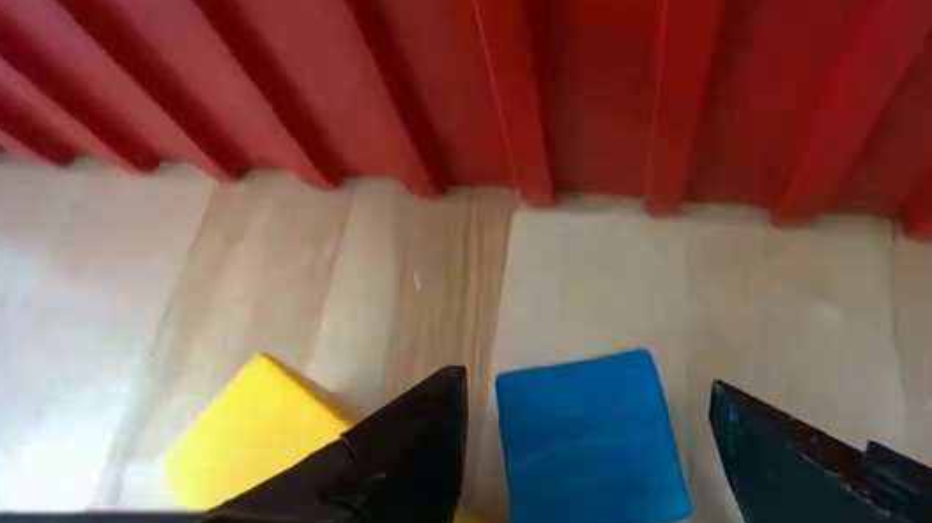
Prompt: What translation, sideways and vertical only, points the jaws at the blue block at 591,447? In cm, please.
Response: Right by 0.1 cm, down by 0.6 cm.

